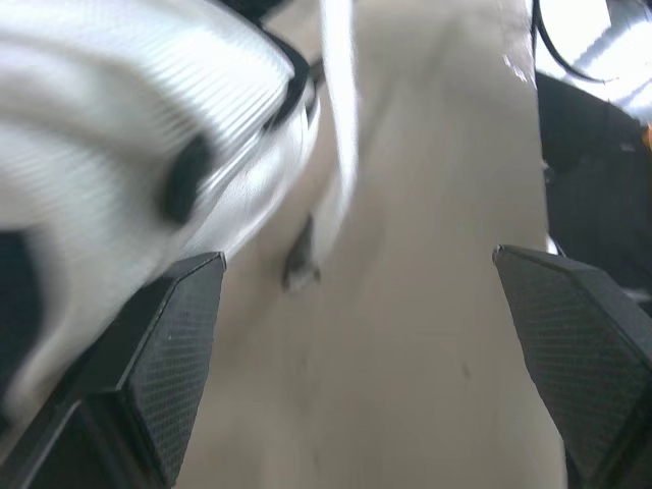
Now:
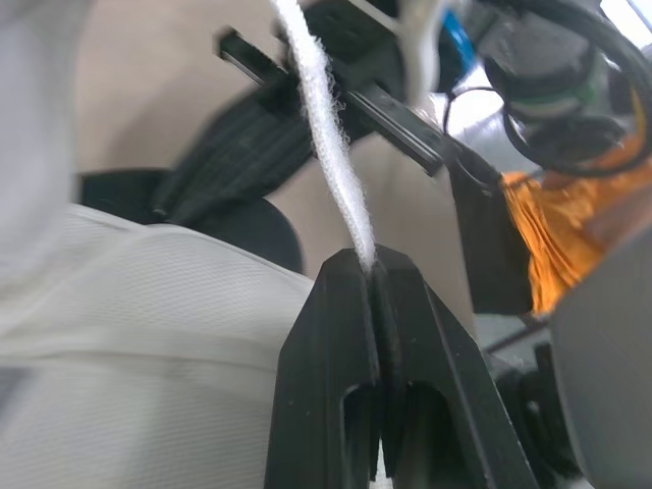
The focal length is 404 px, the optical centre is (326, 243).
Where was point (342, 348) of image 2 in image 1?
on the gripper
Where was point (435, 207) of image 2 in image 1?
[509, 89]
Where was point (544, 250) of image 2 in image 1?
out of view
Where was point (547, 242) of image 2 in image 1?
out of view
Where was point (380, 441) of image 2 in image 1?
on the gripper
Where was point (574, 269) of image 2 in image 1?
out of view
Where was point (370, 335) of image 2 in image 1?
on the gripper
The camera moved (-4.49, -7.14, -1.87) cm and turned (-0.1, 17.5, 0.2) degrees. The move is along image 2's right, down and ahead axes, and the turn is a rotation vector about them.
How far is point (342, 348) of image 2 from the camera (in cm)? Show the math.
In image 1: it moves with the camera, so can't triangulate
Depth by eye ≈ 6.1 cm
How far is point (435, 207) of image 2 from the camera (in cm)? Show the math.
In image 1: (509, 89)
Lens distortion: small
With the camera's turn undone = (509, 89) rotated by (0.1, -17.5, -0.2) degrees = (374, 101)
Disparity in y = 101 − 207 = -106 px
Pixels from centre = 101 − 243 = -142 px
Depth = (focal length × move down − pixels from centre × move ahead) ÷ disparity = (404 × (-7.14) − (-142) × (-1.87)) ÷ (-106) = (-2884.56 − 265.54) ÷ (-106) = -3150.1 ÷ (-106) = 29.7 cm
